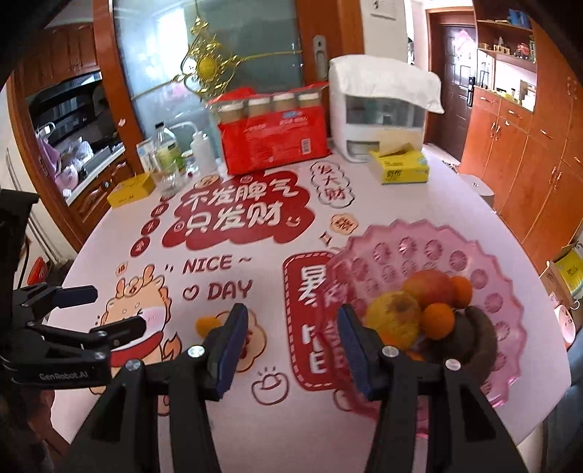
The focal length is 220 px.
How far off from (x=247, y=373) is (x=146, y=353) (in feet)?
0.538

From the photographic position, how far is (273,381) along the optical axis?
0.228m

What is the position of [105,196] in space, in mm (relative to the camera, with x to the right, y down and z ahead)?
(-1402, -406, 1199)

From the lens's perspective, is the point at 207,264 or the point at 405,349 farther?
the point at 207,264

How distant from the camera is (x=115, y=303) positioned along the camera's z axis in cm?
31.9

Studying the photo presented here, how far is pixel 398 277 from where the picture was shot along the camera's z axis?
0.284 m

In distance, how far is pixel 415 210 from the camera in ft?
1.334

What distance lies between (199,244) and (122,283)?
0.190 metres

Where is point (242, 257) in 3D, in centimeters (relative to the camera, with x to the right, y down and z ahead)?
(-8.4, 1.1, 36.7)

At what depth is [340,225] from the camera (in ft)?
1.299

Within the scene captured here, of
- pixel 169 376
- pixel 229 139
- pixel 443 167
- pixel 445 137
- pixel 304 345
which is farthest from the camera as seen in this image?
pixel 445 137

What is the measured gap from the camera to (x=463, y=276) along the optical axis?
0.251 metres

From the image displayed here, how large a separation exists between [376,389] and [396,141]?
1.752ft

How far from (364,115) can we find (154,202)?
622 millimetres

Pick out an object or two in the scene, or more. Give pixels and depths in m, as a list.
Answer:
- yellow tissue box (400, 167): 0.443 m
- cloth (388, 76): 0.373 m
- pink scalloped fruit dish (419, 251): 0.285 m
- red apple (427, 285): 0.223 m
- yellow pear-like fruit (395, 321): 0.195 m

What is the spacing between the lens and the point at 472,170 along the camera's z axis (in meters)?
1.486

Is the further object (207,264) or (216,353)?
(207,264)

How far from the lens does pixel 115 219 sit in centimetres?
52.9
